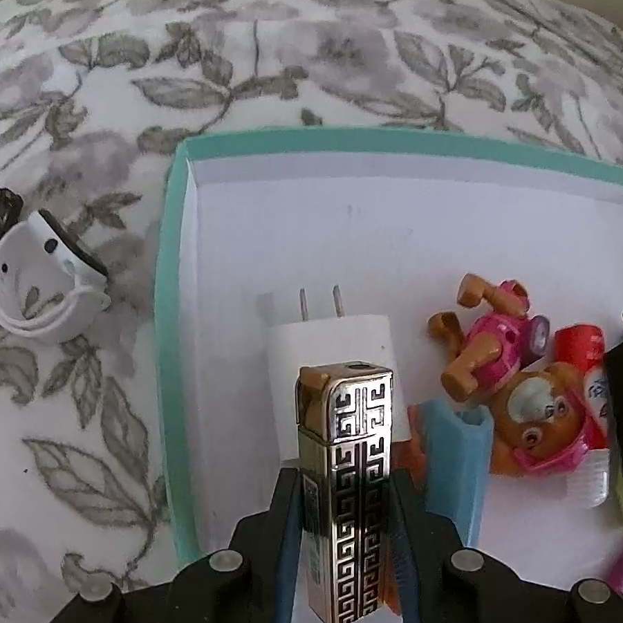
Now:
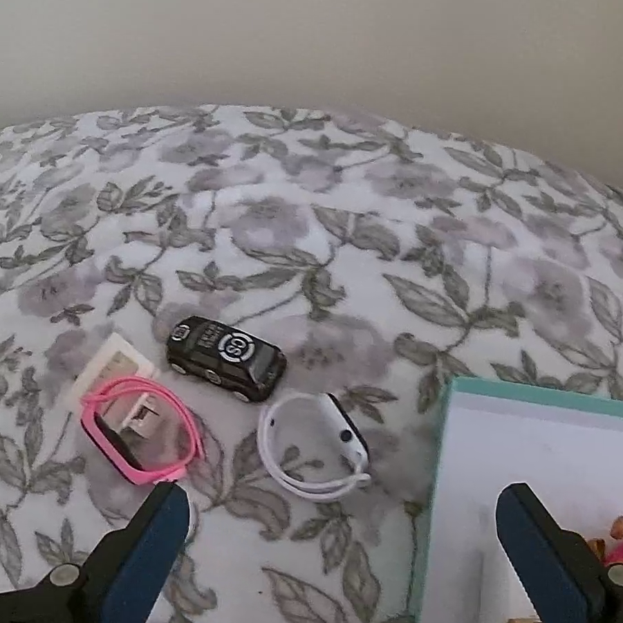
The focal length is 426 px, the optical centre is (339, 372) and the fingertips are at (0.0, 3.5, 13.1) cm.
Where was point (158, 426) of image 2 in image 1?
out of view
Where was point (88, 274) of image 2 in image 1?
out of view
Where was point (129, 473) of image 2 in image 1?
out of view
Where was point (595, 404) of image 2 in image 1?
[397, 139]
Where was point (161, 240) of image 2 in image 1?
out of view
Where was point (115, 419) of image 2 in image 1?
out of view
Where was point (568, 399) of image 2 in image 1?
[361, 137]
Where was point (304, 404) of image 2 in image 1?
[23, 232]
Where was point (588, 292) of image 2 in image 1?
[393, 43]
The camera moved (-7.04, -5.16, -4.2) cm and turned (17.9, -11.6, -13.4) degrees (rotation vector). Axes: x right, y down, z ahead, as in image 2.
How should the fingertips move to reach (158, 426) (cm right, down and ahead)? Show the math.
Match in image 1: out of view, so can't triangulate
Estimated depth: about 22.5 cm
Right of the camera: about -10.3 cm
Down from the camera: about 3.0 cm
Offset = (right, down, depth) - fingertips = (-10.3, 3.0, 22.5) - (0.0, 3.5, 13.1) = (-10.3, -0.5, 9.4) cm
Between the fingers? no
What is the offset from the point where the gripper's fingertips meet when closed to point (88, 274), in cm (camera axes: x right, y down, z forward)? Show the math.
Match in image 1: out of view, so can't triangulate
Estimated depth: about 26.8 cm
Right of the camera: about -18.5 cm
Down from the camera: about -7.3 cm
Offset = (right, down, depth) - fingertips = (-18.5, -7.3, 26.8) - (0.0, 3.5, 13.1) = (-18.5, -10.8, 13.7) cm
Between the fingers? no
